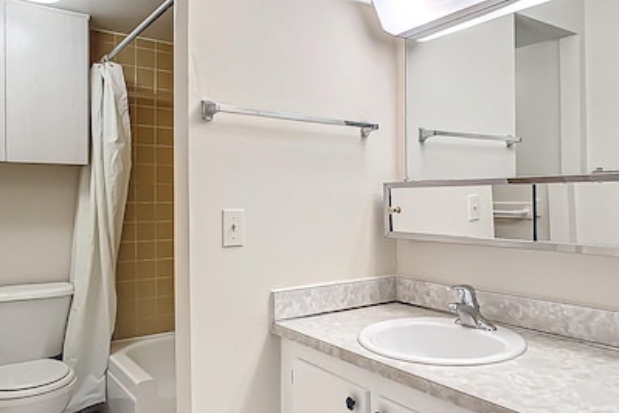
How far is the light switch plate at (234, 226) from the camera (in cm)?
162.9
